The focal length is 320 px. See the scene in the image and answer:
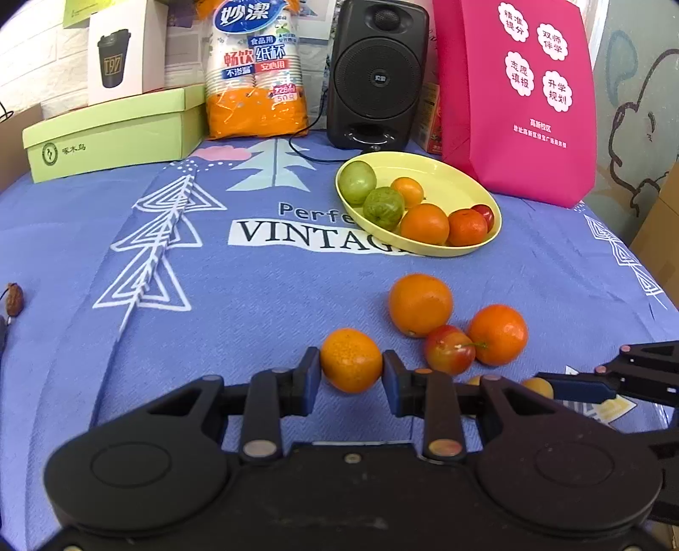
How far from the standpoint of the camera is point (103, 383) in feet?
0.433

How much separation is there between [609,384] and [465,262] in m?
0.172

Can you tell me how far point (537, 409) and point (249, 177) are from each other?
341 millimetres

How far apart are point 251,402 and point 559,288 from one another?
1.020ft

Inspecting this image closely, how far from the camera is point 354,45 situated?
325 millimetres

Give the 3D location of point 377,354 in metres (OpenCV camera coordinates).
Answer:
(0.012, 0.035, 0.143)

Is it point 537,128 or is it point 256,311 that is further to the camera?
point 537,128

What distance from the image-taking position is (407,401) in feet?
0.334

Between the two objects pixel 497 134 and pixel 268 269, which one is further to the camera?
pixel 497 134

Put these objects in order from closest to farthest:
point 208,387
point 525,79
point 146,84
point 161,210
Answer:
point 208,387
point 161,210
point 146,84
point 525,79

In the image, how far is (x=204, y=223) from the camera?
0.256 metres

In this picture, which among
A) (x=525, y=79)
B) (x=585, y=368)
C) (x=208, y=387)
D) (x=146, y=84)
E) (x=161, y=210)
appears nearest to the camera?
(x=208, y=387)

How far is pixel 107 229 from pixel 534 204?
537 mm

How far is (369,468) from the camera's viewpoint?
0.177 feet

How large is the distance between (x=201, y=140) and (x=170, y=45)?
199 mm

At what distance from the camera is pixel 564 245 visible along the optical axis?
1.118 feet

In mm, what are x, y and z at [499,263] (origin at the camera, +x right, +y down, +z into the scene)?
(145, -16, 285)

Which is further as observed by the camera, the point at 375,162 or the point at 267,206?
the point at 375,162

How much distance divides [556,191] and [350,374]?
469mm

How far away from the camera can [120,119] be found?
27.6 cm

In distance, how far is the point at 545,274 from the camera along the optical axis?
28.7 cm

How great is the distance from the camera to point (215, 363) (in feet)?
0.543

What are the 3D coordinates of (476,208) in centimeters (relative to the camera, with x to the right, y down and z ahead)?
(12.9, -7.2, 30.0)
